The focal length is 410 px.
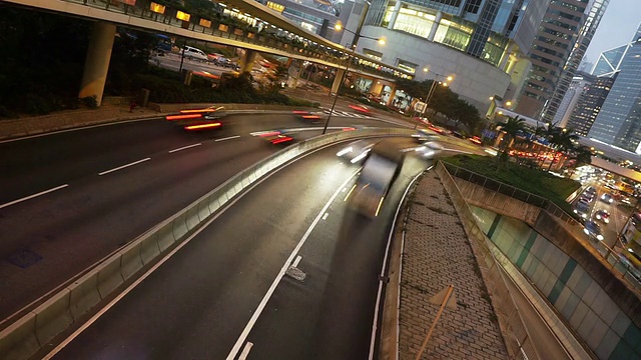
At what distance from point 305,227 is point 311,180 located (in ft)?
26.4

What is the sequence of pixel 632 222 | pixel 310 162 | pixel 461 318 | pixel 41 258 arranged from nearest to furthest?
pixel 41 258 < pixel 461 318 < pixel 310 162 < pixel 632 222

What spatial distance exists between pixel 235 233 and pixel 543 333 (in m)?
24.3

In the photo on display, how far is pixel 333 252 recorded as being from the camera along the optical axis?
18.6 meters

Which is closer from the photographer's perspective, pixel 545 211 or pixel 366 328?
pixel 366 328

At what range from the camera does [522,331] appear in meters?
15.1

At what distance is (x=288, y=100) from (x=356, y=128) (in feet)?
32.2

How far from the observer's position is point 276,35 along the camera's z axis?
47.7 m

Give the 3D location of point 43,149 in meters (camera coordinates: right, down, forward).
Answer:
(-12.45, -1.37, 18.34)

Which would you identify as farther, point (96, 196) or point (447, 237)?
point (447, 237)

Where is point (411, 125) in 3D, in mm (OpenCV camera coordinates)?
(17529, -10556, 78938)

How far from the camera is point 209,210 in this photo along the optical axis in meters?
18.1

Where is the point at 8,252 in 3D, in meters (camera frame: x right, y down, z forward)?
(-8.75, 2.04, 11.45)

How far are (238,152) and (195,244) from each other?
524 inches

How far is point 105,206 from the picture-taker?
1552 centimetres

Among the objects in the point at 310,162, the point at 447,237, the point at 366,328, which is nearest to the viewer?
the point at 366,328

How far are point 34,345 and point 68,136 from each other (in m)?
14.8

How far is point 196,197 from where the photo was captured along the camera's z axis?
18.8 m

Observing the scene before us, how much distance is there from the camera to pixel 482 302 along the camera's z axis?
18.1m

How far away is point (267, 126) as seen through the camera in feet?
127

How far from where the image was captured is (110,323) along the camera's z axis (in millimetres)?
10227

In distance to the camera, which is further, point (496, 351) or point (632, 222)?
point (632, 222)

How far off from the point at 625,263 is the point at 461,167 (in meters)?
19.3
